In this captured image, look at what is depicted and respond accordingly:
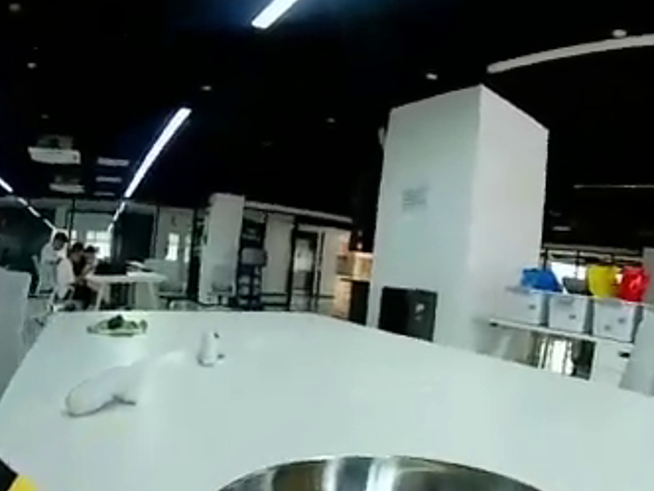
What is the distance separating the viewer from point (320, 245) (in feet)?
19.677

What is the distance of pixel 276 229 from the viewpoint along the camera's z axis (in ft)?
20.671

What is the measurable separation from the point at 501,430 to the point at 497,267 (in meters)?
2.512

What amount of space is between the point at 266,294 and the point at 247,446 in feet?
18.933

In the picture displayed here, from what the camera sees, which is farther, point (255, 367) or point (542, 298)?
point (542, 298)

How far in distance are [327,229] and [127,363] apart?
532.2 centimetres

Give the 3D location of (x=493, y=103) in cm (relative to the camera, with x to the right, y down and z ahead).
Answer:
(121.7, -115.4, 292.9)

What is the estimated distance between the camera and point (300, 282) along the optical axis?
5912mm

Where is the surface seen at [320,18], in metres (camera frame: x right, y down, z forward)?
(-0.121, -1.671, 2.736)

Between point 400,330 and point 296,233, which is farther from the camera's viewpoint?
point 296,233

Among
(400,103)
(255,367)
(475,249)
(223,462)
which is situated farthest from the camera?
(400,103)

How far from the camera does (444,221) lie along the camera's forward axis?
2.916m

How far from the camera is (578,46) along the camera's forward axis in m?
2.277

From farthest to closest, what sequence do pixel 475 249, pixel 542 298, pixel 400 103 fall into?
pixel 400 103 → pixel 475 249 → pixel 542 298

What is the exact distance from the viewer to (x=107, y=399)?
511mm

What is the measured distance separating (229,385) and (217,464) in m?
0.307

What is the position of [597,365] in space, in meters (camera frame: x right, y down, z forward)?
(1.470, 0.608, 1.853)

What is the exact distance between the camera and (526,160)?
10.224ft

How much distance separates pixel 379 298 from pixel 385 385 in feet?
8.554

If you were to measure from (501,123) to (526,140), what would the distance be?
0.356m

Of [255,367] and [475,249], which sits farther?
[475,249]

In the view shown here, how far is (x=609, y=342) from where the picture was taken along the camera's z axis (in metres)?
1.843

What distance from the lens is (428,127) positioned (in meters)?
3.242
